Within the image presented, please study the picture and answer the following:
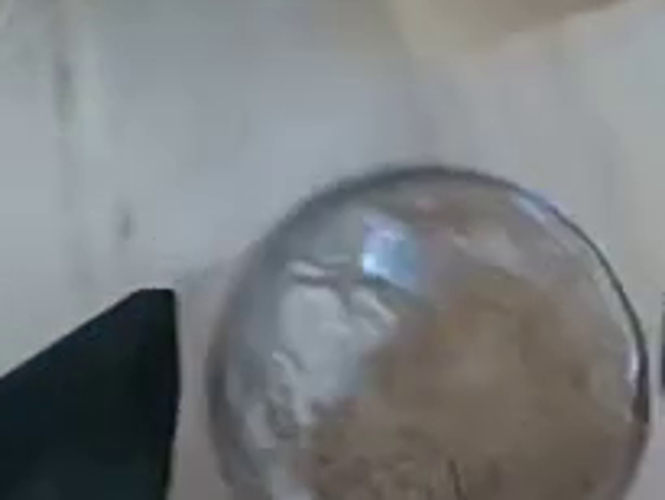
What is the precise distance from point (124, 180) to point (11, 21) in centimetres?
3.1

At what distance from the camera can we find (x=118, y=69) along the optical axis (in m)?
0.153

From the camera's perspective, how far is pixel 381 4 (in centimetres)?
15.8

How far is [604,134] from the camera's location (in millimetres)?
155

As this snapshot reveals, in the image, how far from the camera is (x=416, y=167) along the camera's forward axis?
15.2 centimetres

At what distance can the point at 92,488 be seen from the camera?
0.080 meters

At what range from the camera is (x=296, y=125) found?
15.3cm

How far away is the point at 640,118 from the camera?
0.156 metres

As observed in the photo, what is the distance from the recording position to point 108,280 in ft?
0.481

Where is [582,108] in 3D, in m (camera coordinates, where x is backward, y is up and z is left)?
(-0.156, 0.021, -0.037)

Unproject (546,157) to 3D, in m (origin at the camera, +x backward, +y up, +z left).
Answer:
(-0.154, 0.014, -0.032)

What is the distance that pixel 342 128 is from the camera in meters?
0.153

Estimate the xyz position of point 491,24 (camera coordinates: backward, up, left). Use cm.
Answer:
(-15.8, 3.5, -2.4)
